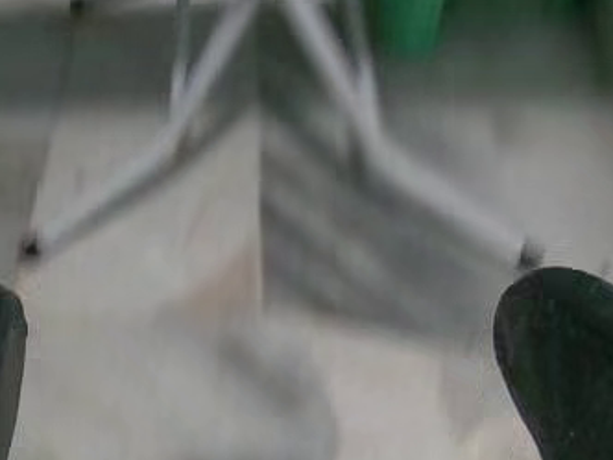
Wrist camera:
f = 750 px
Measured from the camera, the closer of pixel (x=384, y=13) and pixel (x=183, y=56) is pixel (x=183, y=56).
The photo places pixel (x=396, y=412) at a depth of 80.0cm.
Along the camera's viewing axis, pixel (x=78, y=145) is 98.0cm out.
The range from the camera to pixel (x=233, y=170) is 96.9cm.
